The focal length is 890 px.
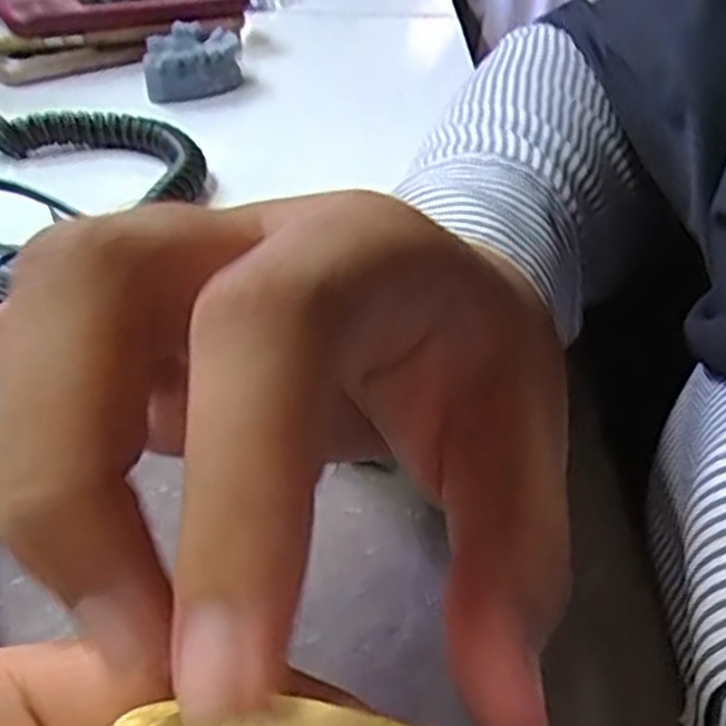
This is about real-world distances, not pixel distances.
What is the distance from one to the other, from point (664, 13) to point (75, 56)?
358mm

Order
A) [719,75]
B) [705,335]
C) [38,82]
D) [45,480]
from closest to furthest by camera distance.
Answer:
[45,480] → [705,335] → [719,75] → [38,82]

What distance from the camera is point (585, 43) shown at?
1.072 feet

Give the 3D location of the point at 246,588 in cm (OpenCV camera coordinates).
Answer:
(-1.2, 2.2, 8.6)

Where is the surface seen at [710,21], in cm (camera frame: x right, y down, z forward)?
(10.4, -10.2, 27.7)

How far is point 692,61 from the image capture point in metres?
0.281

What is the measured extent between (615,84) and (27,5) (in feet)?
1.204

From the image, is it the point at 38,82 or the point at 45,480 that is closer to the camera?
the point at 45,480

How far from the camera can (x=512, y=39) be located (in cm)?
35.0

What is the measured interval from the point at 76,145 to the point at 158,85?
7.8 cm

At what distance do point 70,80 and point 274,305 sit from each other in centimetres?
47.7

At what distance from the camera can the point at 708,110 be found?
27.4cm

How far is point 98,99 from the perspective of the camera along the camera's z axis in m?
0.533

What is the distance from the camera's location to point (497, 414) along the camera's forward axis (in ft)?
0.474

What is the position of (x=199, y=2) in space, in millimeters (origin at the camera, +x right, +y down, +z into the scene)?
(-101, -220, 550)

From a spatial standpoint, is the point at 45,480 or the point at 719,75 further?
the point at 719,75

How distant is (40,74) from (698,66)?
375 millimetres

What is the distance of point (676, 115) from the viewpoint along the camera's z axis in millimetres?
284

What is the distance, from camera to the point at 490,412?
145 millimetres

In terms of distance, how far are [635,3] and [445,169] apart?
12.2cm

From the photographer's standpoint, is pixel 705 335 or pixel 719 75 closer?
pixel 705 335

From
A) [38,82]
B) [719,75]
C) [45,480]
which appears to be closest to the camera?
[45,480]

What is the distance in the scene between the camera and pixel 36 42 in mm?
513
